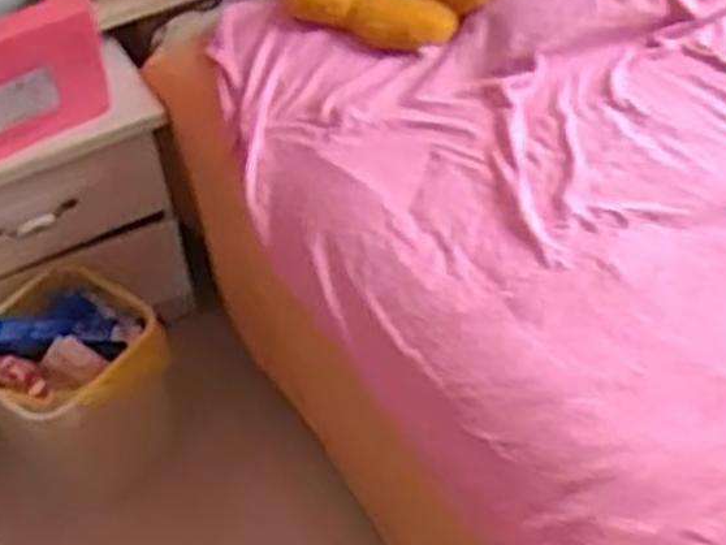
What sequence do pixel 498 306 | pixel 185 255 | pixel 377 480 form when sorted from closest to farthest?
pixel 498 306, pixel 377 480, pixel 185 255

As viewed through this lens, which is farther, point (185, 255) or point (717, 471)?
point (185, 255)

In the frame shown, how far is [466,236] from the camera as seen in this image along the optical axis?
51.36 inches

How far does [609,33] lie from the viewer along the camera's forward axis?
1.613m

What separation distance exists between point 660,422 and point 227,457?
89.1cm

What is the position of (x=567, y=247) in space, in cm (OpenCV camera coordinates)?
(24.6, -3.0, 125.6)

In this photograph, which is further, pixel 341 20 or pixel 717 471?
pixel 341 20

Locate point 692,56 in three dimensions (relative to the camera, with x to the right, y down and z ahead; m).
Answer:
(0.484, -0.317, 1.534)

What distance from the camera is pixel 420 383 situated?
1.180 metres

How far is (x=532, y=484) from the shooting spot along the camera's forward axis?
106.1 centimetres

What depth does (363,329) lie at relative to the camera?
1254mm

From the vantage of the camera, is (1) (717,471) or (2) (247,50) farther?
(2) (247,50)

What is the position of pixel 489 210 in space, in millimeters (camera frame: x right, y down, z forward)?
(161, -79, 1320)

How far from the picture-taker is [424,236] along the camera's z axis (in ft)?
4.248

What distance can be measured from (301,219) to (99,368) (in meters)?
0.414

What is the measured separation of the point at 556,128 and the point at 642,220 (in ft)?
0.625

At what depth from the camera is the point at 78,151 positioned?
1558mm

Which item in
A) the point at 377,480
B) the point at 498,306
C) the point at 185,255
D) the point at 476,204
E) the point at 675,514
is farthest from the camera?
the point at 185,255

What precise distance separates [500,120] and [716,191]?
29.8 centimetres

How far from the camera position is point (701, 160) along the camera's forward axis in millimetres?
1373

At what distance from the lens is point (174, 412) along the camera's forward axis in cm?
177.9

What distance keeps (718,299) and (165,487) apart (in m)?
1.004

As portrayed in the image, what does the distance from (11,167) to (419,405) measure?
28.57 inches
